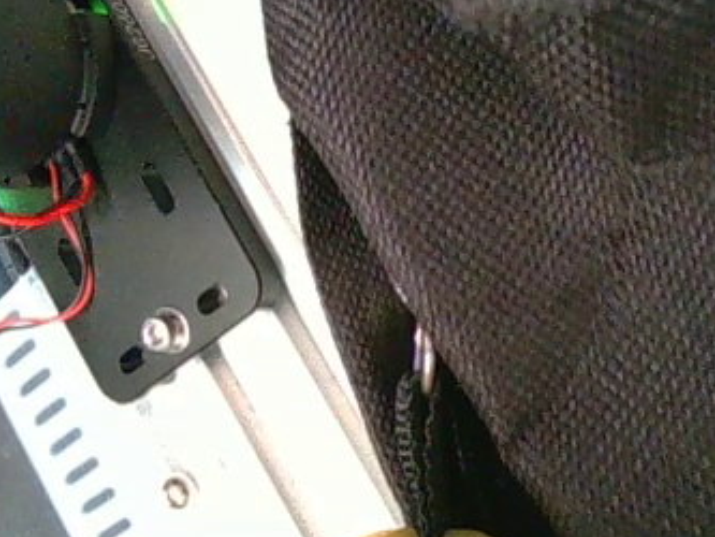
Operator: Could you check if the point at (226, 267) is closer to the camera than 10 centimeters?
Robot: No
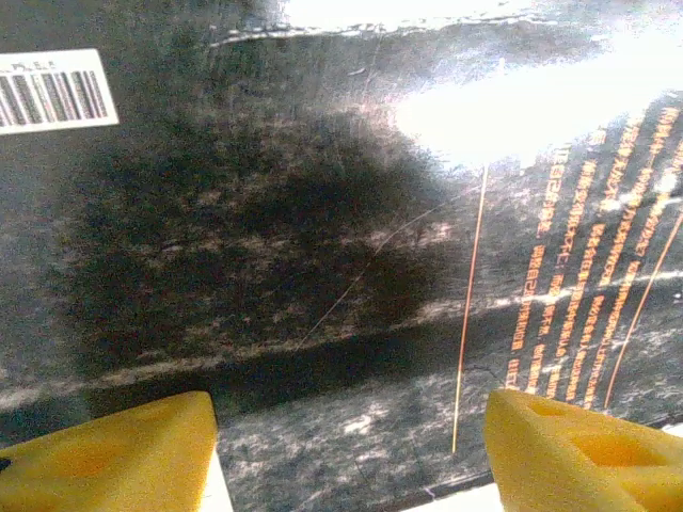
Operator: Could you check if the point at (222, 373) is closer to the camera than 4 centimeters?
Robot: No
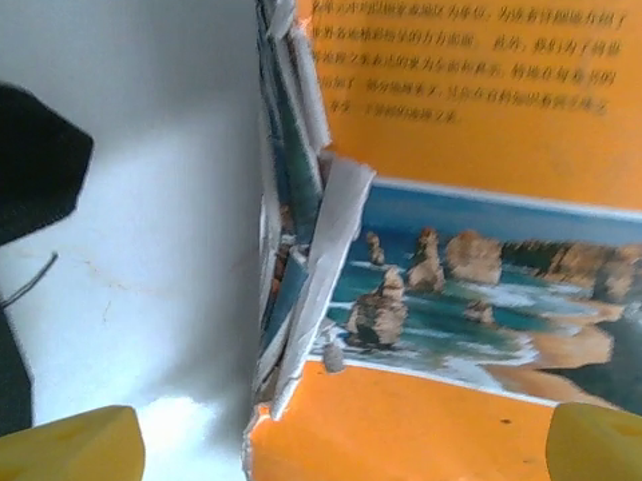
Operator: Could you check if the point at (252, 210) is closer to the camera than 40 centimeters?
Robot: Yes
